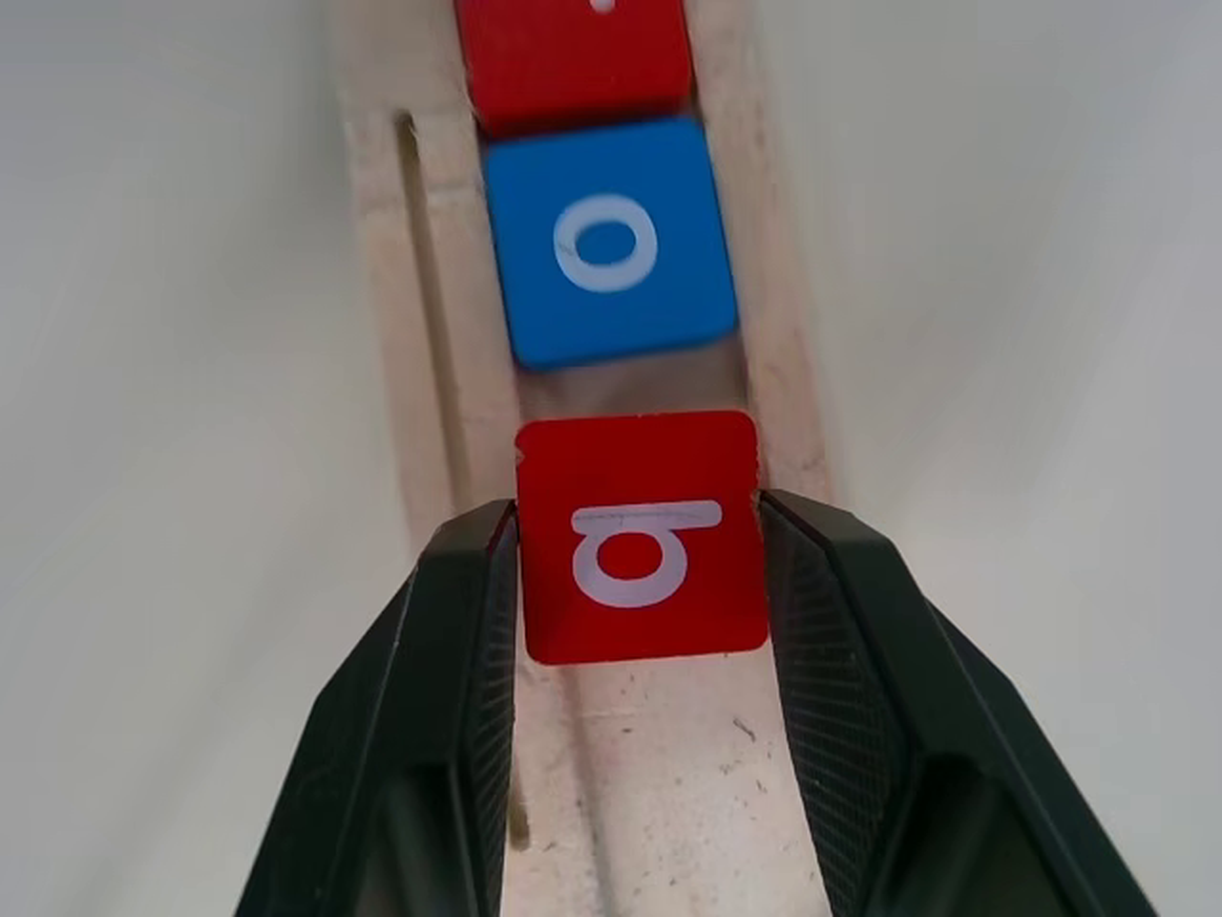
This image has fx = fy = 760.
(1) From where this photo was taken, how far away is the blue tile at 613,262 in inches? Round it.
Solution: It's roughly 4 in from the lens.
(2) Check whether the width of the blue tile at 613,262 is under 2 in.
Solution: Yes
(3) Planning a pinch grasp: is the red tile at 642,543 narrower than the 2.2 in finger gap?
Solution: Yes
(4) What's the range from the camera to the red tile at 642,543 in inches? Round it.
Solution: Approximately 4 in.
